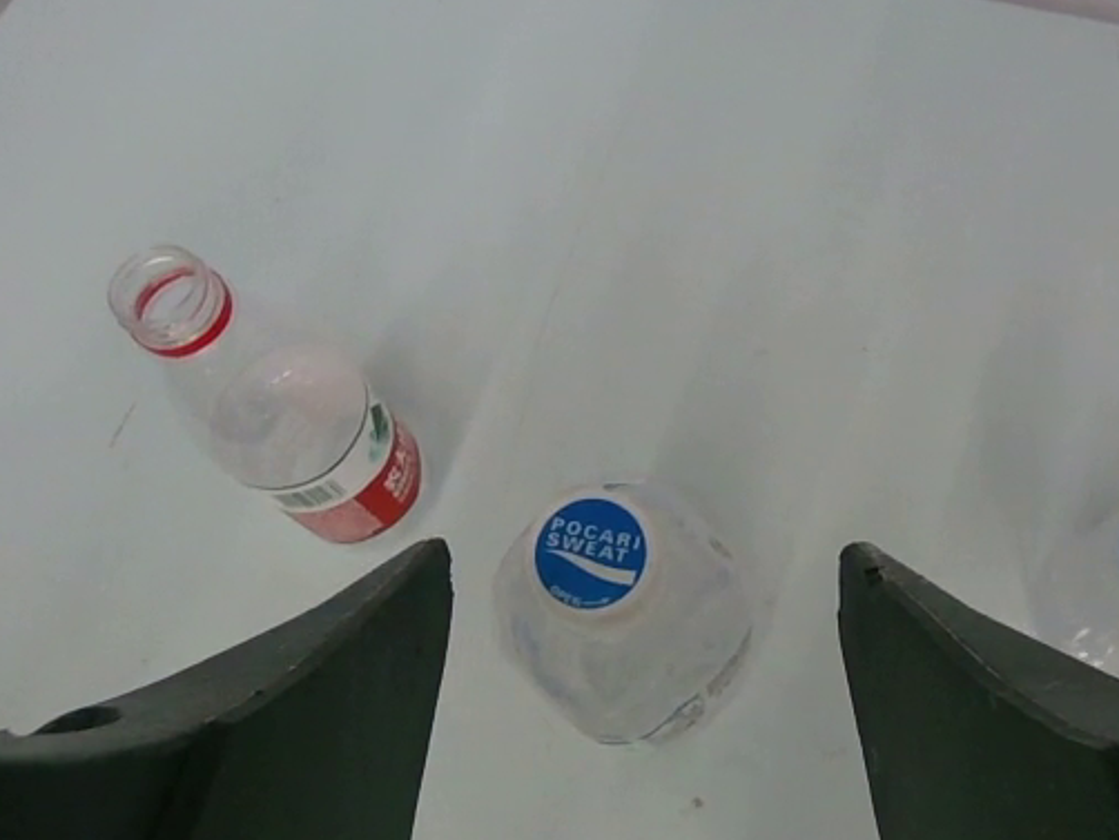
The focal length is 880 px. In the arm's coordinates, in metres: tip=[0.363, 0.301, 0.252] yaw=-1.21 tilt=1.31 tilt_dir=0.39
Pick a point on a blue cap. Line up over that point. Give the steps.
Blue cap: pixel (591, 544)
Spot straight below the gripper: (681, 650)
Error right in the image ≈ -0.015 m
Error up in the image ≈ 0.014 m
Image right, in the arm's axes = (cos(yaw), sin(yaw)) = (cos(-1.21), sin(-1.21)) = (0.353, -0.936)
Image up, in the arm's axes = (-sin(yaw), cos(yaw)) = (0.936, 0.353)
Move = error right × image right + error up × image up = -0.015 × (0.353, -0.936) + 0.014 × (0.936, 0.353) = (0.008, 0.019) m
Goal = tip + move = (0.363, 0.301) + (0.008, 0.019) = (0.371, 0.320) m
Distance to move = √(0.008² + 0.019²) = 0.021 m
Lined up before the move (within 0.02 m)? 0.021 ≥ 0.02, so no
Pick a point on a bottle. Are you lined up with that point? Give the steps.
Bottle: pixel (286, 413)
Spot straight below the gripper: (681, 650)
Error right in the image ≈ -0.138 m
Error up in the image ≈ 0.091 m
Image right, in the arm's axes = (cos(yaw), sin(yaw)) = (cos(-1.21), sin(-1.21)) = (0.353, -0.936)
Image up, in the arm's axes = (-sin(yaw), cos(yaw)) = (0.936, 0.353)
Move = error right × image right + error up × image up = -0.138 × (0.353, -0.936) + 0.091 × (0.936, 0.353) = (0.036, 0.161) m
Goal = tip + move = (0.363, 0.301) + (0.036, 0.161) = (0.399, 0.462) m
Distance to move = √(0.036² + 0.161²) = 0.165 m
Lined up (within 0.02 m)? 0.165 ≥ 0.02, so no
